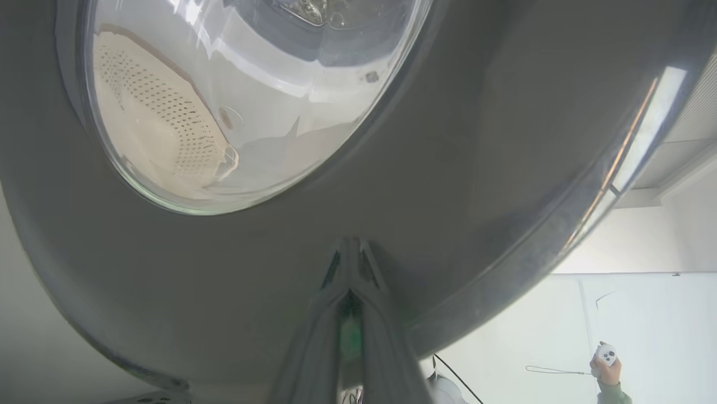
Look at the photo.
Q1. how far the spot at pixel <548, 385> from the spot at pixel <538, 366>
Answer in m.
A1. About 0.046 metres, straight-line.

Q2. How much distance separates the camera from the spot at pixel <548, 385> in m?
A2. Depth: 0.667 metres.

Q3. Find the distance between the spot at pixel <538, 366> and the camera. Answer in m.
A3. Somewhere near 0.691 metres.

